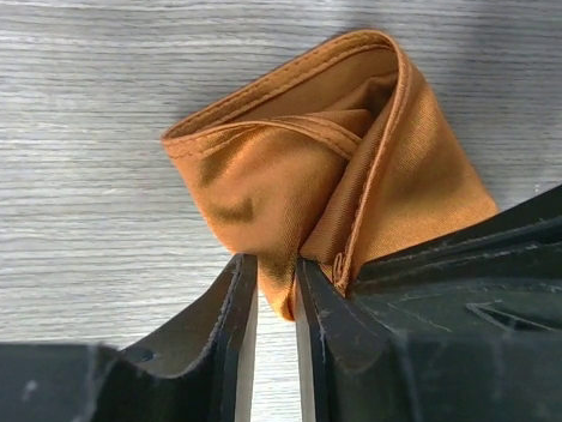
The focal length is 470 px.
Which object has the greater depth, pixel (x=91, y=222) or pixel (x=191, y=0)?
Pixel (x=91, y=222).
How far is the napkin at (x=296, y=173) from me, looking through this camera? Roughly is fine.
About 15 centimetres.
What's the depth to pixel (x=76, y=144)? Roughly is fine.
About 16 centimetres.
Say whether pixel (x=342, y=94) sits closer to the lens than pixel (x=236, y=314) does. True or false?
False.
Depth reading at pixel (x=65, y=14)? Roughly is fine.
About 14 centimetres.
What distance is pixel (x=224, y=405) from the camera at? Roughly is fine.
About 7 centimetres.
